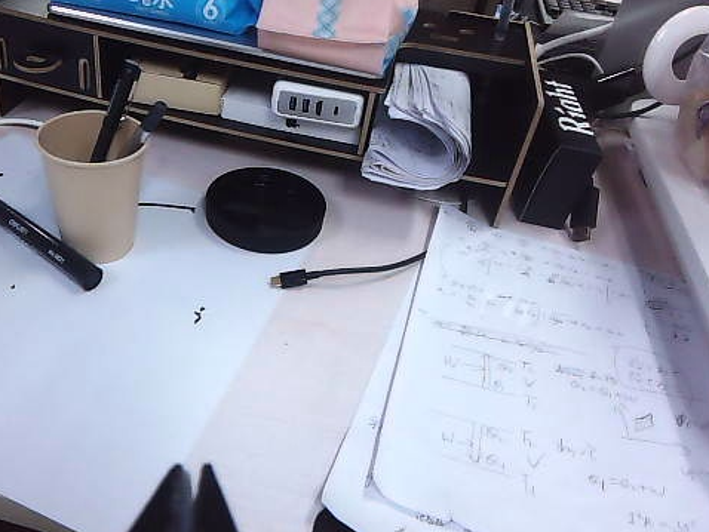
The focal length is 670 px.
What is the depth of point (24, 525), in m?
0.348
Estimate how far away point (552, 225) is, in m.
0.589
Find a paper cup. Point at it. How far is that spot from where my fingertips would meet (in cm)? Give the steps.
Where the fingertips would meet: pixel (197, 473), depth ≈ 9.6 cm
Paper cup: pixel (95, 197), depth ≈ 45.6 cm
Forward = object depth - fingertip depth = 45.6 - 9.6 = 36.0 cm
Right of the fingertips ≈ -10.3 cm
Down from the fingertips ≈ -4.6 cm
Total distance = √(forward² + right² + down²) = √(36.0² + (-10.3)² + (-4.6)²) = 37.7 cm
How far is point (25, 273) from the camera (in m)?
0.478
